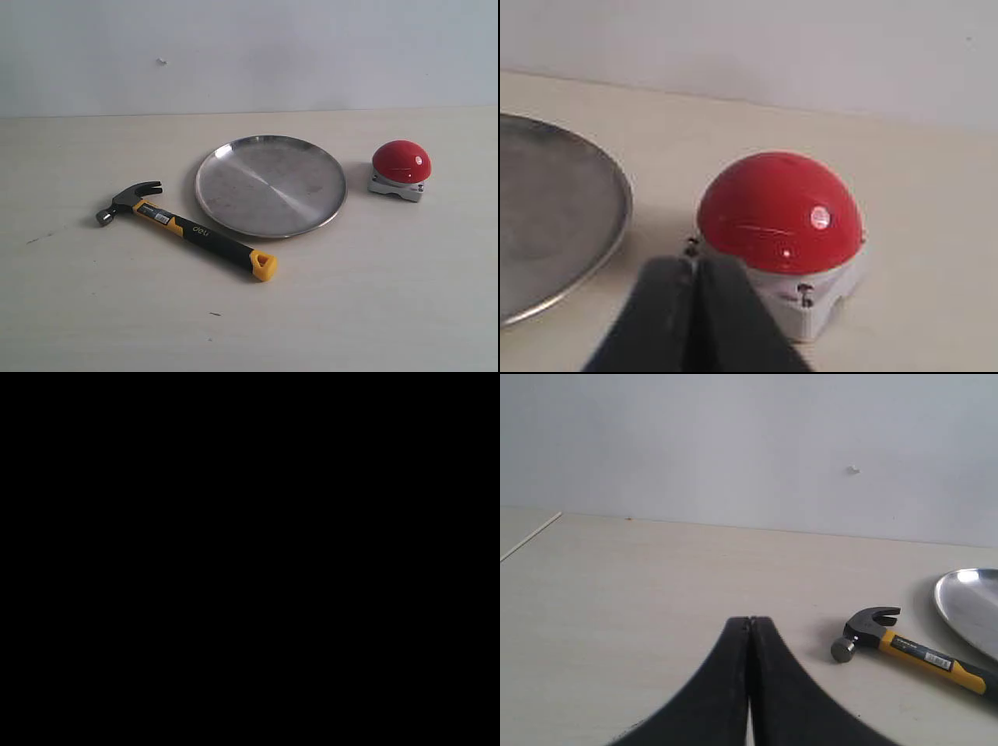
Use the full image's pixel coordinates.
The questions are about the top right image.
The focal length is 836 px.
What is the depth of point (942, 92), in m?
0.690
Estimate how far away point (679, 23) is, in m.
0.702
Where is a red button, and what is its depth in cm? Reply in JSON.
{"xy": [781, 214], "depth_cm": 43.2}
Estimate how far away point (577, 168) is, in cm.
57.4
